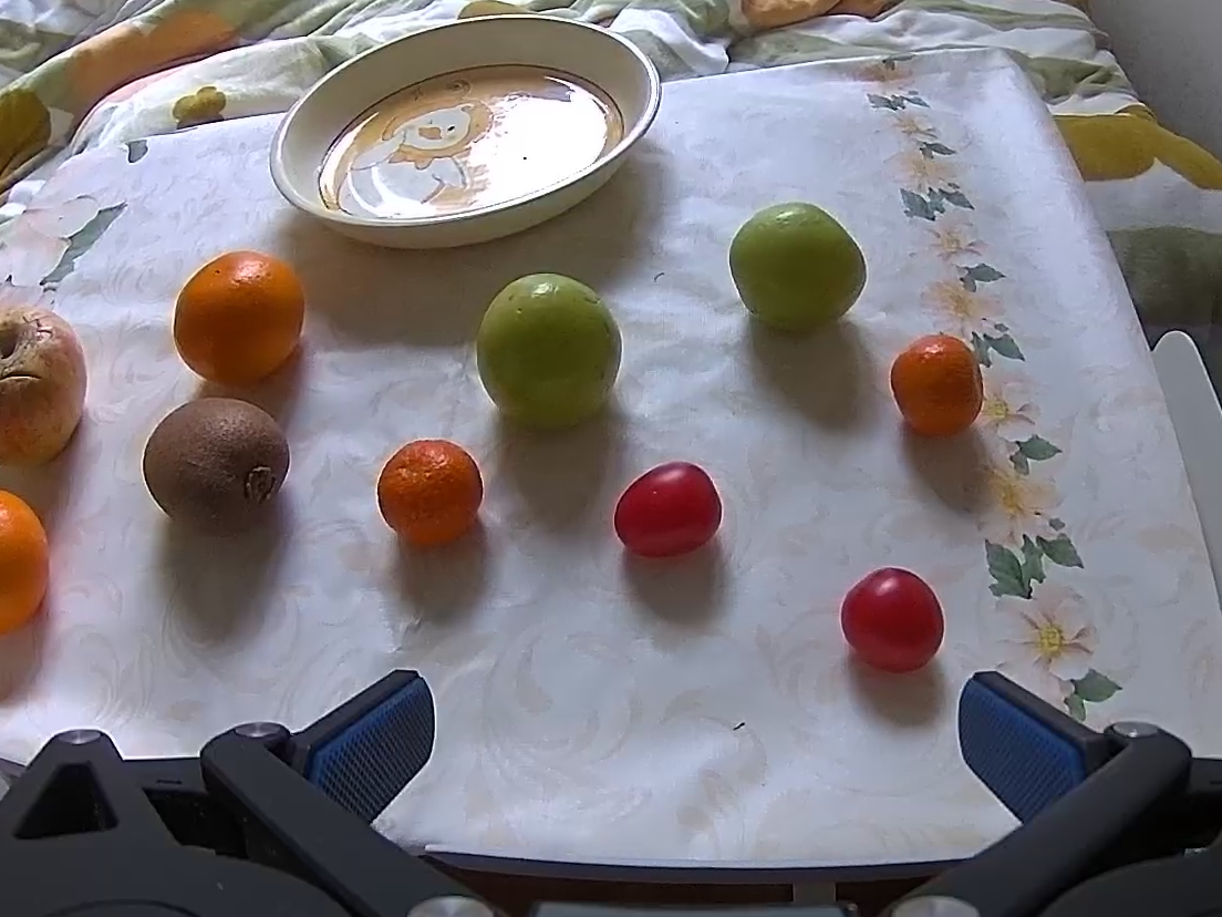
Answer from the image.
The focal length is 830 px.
### The kiwi at pixel 214,460 vs the red tomato at pixel 890,615: which one is larger in actual size?
The kiwi

### To get to the red tomato at pixel 890,615, must the cream-and-yellow bowl at pixel 472,130 move right or left in the picture?
Right

### is the cream-and-yellow bowl at pixel 472,130 left or right of the kiwi at pixel 214,460 in this picture?
Right

### quick depth q: does the cream-and-yellow bowl at pixel 472,130 need to go farther from the cam or closer to the cam to get to the kiwi at pixel 214,460?
Closer

### What is the depth of the cream-and-yellow bowl at pixel 472,130 relative to the red tomato at pixel 890,615, as seen from the camera: farther or closer?
Farther

